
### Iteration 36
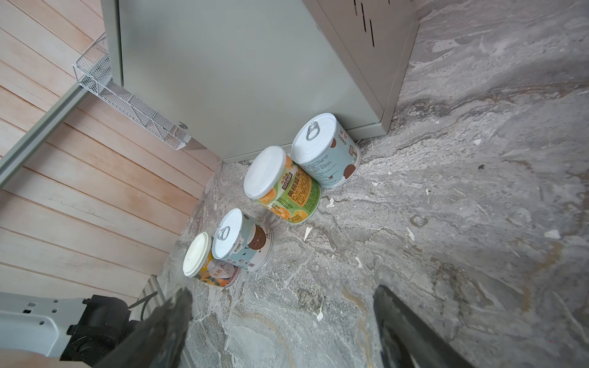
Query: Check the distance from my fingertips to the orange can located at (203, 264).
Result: 25.4 cm.

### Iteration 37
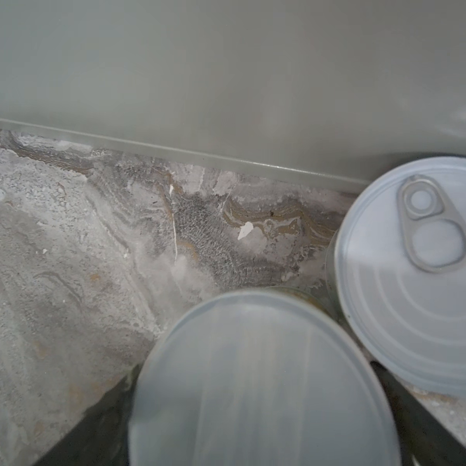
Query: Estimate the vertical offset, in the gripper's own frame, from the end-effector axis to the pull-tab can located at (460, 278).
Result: Up: 3.4 cm.
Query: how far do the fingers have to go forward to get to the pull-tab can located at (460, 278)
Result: 1.0 cm.

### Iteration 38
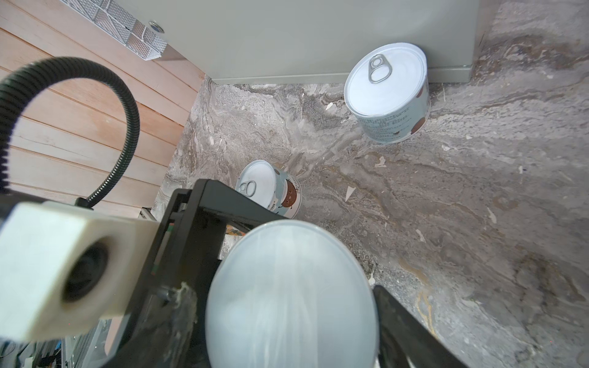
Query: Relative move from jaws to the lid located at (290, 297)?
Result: Right: 0.5 cm, then up: 0.7 cm, then back: 0.4 cm.

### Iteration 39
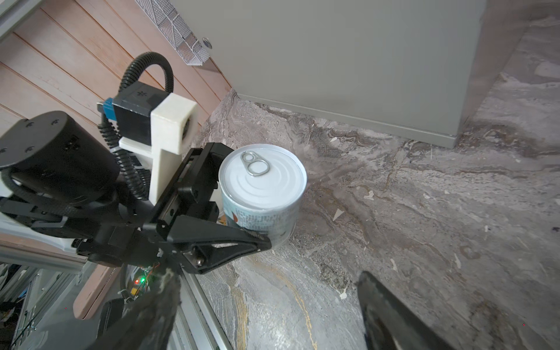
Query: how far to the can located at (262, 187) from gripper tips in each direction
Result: Left: 0.2 cm, then up: 0.4 cm, then forward: 7.7 cm.
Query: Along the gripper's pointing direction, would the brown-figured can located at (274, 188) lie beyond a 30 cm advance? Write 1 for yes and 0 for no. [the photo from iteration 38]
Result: 0
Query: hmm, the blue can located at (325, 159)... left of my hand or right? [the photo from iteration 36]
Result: Right.
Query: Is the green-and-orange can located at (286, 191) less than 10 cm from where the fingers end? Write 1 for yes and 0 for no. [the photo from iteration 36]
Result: 0
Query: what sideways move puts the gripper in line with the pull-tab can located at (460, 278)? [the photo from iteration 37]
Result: Right: 7.1 cm.
